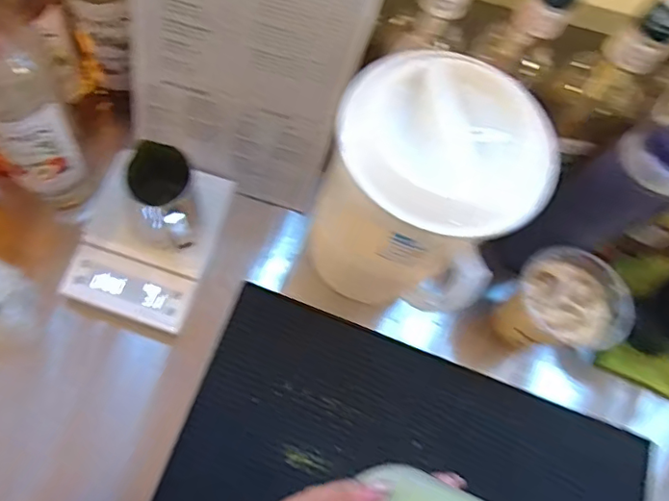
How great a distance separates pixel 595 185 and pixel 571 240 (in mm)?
58

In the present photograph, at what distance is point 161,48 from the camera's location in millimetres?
485

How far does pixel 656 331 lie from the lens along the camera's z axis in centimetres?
61.7

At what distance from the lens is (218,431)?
1.697 ft

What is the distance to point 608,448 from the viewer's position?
59.3 cm

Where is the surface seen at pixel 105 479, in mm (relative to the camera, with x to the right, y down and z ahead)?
(-494, 494, 1086)

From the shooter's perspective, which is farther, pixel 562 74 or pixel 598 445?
pixel 598 445

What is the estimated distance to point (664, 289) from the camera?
60.1 centimetres

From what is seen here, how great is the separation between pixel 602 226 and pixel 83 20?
0.53 meters

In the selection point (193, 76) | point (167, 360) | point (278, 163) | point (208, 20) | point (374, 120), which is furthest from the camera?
point (167, 360)

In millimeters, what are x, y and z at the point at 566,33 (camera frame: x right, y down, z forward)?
(181, -175, 482)

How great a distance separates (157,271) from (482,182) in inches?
12.46

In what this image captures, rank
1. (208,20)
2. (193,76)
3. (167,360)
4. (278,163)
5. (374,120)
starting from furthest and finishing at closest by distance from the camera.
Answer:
(167,360) → (278,163) → (193,76) → (208,20) → (374,120)

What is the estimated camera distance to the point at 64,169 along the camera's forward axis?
506mm

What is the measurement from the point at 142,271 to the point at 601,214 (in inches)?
17.51

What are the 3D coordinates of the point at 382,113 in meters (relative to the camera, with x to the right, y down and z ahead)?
(0.032, -0.101, 0.414)

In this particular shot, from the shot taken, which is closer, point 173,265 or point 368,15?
point 368,15

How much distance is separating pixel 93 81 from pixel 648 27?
21.45 inches

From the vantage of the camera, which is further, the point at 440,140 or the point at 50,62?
the point at 50,62

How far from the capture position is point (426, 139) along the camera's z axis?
421 mm

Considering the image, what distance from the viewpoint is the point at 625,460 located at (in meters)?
0.59

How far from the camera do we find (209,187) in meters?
0.54

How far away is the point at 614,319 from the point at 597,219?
9.4 centimetres
